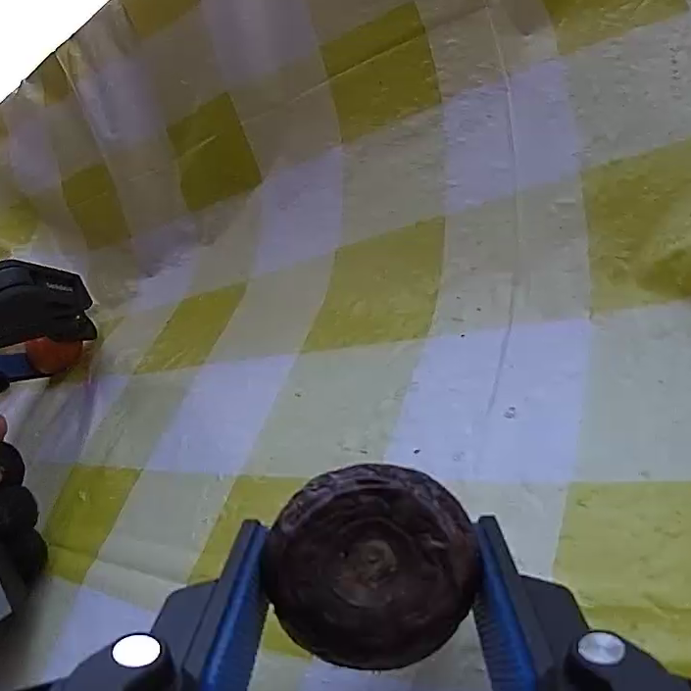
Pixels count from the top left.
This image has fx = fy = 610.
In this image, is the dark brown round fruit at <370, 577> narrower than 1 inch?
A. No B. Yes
A
